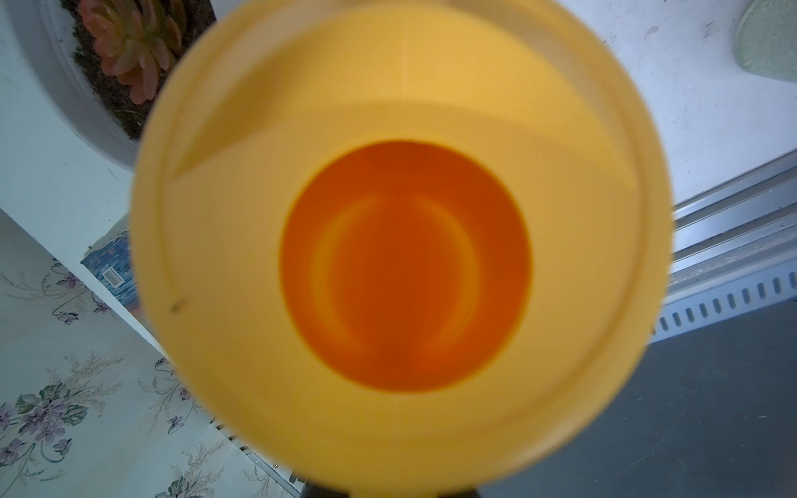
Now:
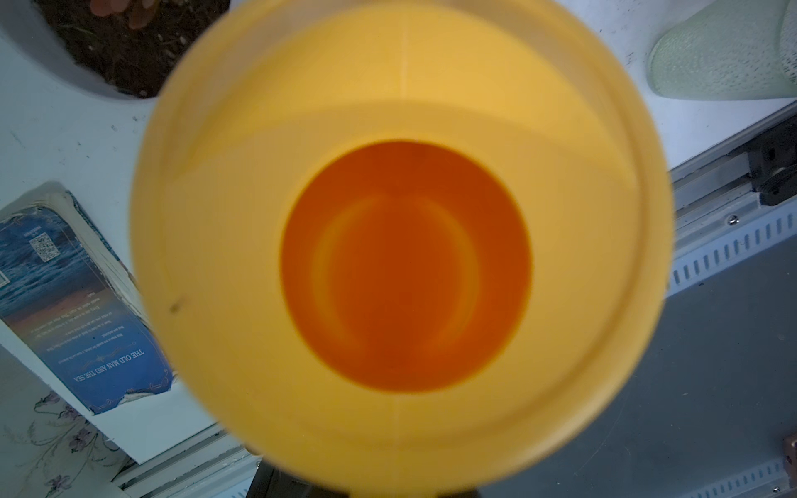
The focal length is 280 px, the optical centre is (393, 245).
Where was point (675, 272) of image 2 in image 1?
[760, 285]
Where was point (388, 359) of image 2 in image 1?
moved
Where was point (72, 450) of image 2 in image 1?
[182, 398]
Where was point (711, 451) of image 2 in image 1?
out of view
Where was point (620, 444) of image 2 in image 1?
[672, 455]
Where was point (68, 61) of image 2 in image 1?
[124, 139]
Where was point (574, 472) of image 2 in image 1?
[614, 473]
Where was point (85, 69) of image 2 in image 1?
[137, 141]
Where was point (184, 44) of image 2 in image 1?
hidden
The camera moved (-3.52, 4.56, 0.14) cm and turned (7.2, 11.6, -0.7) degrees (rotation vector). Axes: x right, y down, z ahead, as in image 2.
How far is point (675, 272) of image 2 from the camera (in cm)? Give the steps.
Match in image 1: (760, 285)
Lens distortion: small
Corrected for the turn = (760, 285) rotated by (-7.2, -11.6, 0.7) degrees = (642, 314)
Parallax in y = 314 − 272 = 42 px
Pixels from centre = 314 − 245 = 69 px
Depth = (focal length × move down − pixels from centre × move ahead) / parallax = (280 × 4.56 − 69 × 0.14) / 42 = (1276.8 − 9.66) / 42 = 1267.14 / 42 = 30.2 cm
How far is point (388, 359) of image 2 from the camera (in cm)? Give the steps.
Match in image 1: it moved, so can't triangulate
Depth ≈ 8.2 cm
